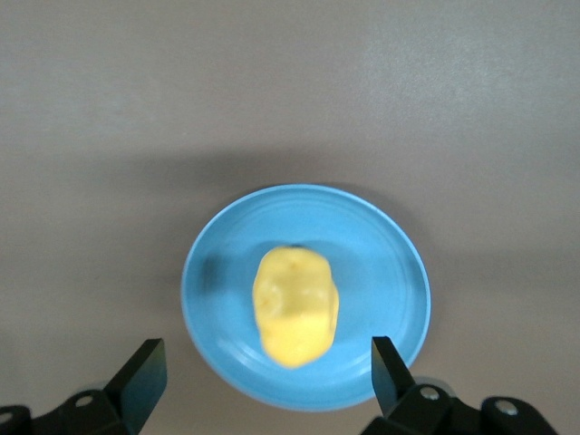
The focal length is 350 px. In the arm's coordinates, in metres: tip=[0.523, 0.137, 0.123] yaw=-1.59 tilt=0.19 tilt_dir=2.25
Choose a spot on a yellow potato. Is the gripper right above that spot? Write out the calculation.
Yellow potato: at (295, 304)
Spot straight below the gripper: (291, 279)
Error right in the picture ~ 0.003 m
Error up in the picture ~ -0.015 m
Picture right, in the arm's axes = (cos(yaw), sin(yaw)) = (cos(-1.59), sin(-1.59)) = (-0.019, -1.000)
Picture up, in the arm's axes = (-sin(yaw), cos(yaw)) = (1.000, -0.019)
Move = error right * picture right + error up * picture up = 0.003 * (-0.019, -1.000) + (-0.015) * (1.000, -0.019) = (-0.015, -0.003) m
New position = tip + move = (0.523, 0.137) + (-0.015, -0.003) = (0.508, 0.134) m
Distance to move = sqrt((-0.015)**2 + (-0.003)**2) = 0.015 m
Lined up (within 0.02 m)? 0.015 < 0.02, so yes
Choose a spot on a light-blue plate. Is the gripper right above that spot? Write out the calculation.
Light-blue plate: at (385, 263)
Spot straight below the gripper: (291, 279)
Error right in the picture ~ 0.067 m
Error up in the picture ~ -0.001 m
Picture right, in the arm's axes = (cos(yaw), sin(yaw)) = (cos(-1.59), sin(-1.59)) = (-0.019, -1.000)
Picture up, in the arm's axes = (-sin(yaw), cos(yaw)) = (1.000, -0.019)
Move = error right * picture right + error up * picture up = 0.067 * (-0.019, -1.000) + (-0.001) * (1.000, -0.019) = (-0.002, -0.067) m
New position = tip + move = (0.523, 0.137) + (-0.002, -0.067) = (0.521, 0.070) m
Distance to move = sqrt((-0.002)**2 + (-0.067)**2) = 0.067 m
Lined up (within 0.02 m)? 0.067 >= 0.02, so no
